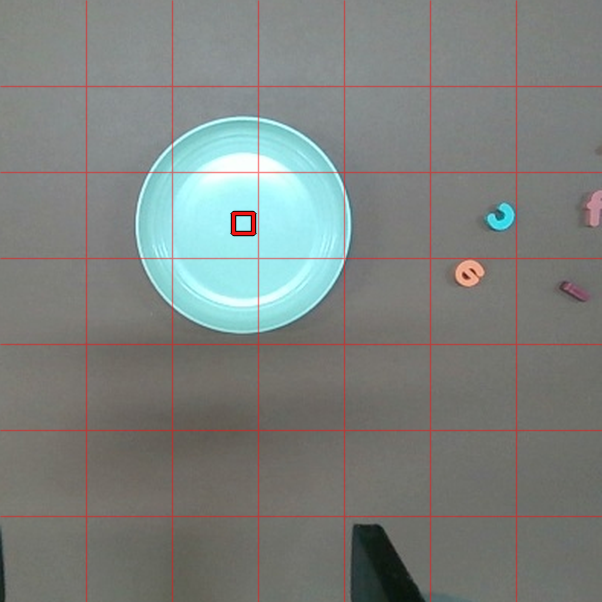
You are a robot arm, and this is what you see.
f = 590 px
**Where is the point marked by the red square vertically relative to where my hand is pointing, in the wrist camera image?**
Approximately 11.3cm up.

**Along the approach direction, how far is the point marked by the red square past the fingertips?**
40.8cm from the fingertips.

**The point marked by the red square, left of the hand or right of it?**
Going by the photo, right.

